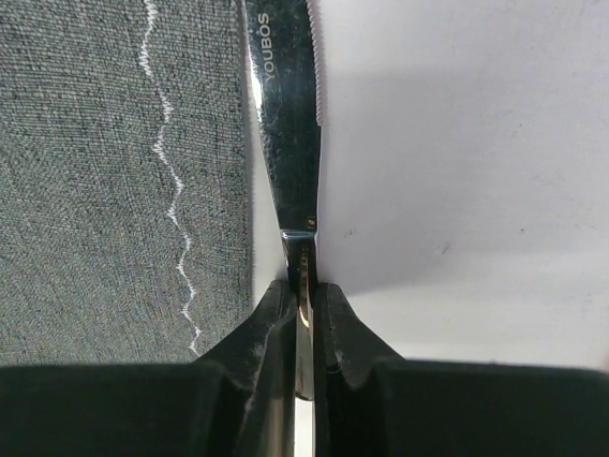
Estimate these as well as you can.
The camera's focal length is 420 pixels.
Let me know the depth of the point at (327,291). Maybe 0.126 m.
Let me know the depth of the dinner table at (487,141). Maybe 0.112 m.
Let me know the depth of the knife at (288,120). Maybe 0.108 m.
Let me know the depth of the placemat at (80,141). Maybe 0.113 m.
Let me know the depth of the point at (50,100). Maybe 0.107 m.
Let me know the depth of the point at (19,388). Maybe 0.032 m.
